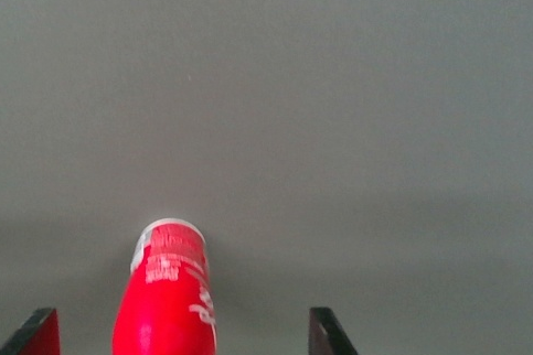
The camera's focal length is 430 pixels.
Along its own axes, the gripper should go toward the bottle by 0.01 meters left and 0.02 meters down.
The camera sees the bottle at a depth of 0.18 meters.
